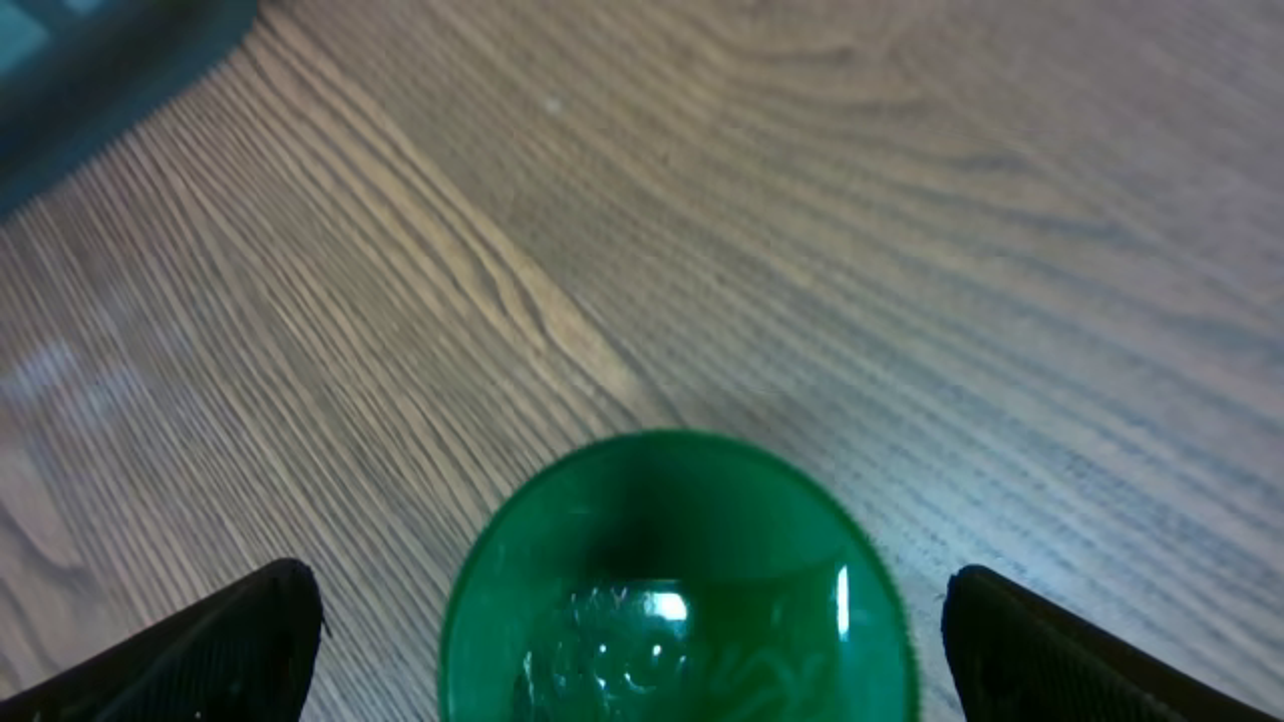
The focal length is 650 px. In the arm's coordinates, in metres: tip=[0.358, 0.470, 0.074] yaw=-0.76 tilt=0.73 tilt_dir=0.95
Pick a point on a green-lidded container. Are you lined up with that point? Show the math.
Green-lidded container: pixel (675, 592)
Where the gripper would land if lowered straight down: (634, 596)
Offset right in the picture ≈ 0.006 m
Offset up in the picture ≈ 0.001 m
Picture right, in the arm's axes = (cos(yaw), sin(yaw)) = (cos(-0.76), sin(-0.76)) = (0.725, -0.689)
Picture up, in the arm's axes = (-sin(yaw), cos(yaw)) = (0.689, 0.725)
Move = offset right × picture right + offset up × picture up = 0.006 × (0.725, -0.689) + 0.001 × (0.689, 0.725) = (0.005, -0.003) m
New position = tip + move = (0.358, 0.470) + (0.005, -0.003) = (0.363, 0.467) m
Distance to move = √(0.005² + (-0.003)²) = 0.006 m
Lined up (within 0.02 m)? 0.006 < 0.02, so yes
